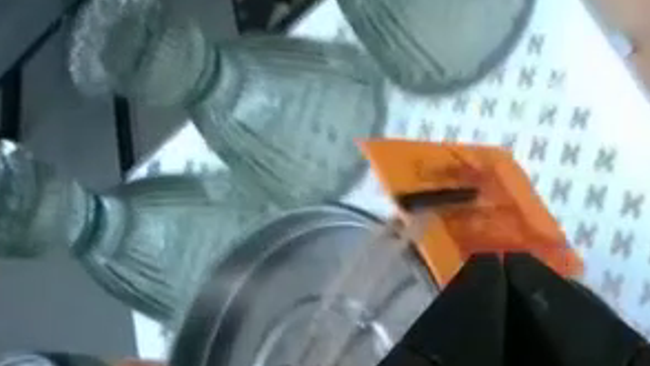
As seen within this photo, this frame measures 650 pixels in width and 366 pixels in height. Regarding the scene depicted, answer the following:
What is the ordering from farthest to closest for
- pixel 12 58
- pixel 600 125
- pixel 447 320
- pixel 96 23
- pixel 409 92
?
pixel 12 58 → pixel 409 92 → pixel 96 23 → pixel 600 125 → pixel 447 320

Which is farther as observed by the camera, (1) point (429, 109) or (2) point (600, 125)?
(1) point (429, 109)

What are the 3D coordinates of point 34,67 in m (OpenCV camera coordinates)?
(-1.123, -0.457, 2.993)

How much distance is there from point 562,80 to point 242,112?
0.356 ft

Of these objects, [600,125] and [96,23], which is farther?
[96,23]

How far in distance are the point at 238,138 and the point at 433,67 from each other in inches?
2.89

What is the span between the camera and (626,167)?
194mm

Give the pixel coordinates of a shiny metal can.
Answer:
(296,333)

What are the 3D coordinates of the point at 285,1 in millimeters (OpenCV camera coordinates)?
(-29, -140, 557)

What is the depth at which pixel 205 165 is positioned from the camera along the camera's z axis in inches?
12.12

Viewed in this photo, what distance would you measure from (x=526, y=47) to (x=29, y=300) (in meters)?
2.499

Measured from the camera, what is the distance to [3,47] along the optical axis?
3219mm

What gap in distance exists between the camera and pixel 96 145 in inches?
98.64

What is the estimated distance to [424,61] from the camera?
0.239 metres

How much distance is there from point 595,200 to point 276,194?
0.398 ft

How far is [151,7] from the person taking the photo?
0.748 feet

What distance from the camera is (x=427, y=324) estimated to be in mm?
79

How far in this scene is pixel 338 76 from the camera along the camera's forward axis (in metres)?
0.260
